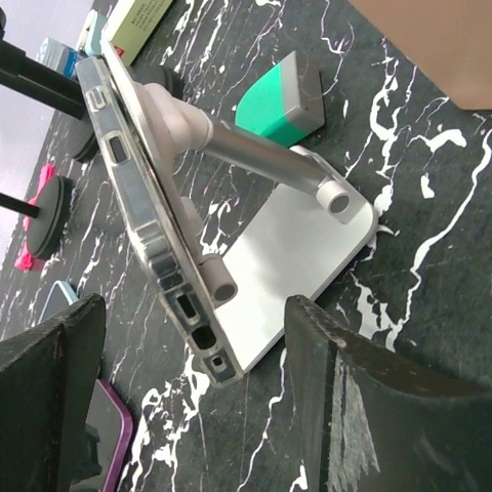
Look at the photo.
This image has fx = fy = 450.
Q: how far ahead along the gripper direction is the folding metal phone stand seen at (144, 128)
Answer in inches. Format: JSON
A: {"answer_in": 1.2}
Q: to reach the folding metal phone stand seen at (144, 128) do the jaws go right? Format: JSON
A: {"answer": false}
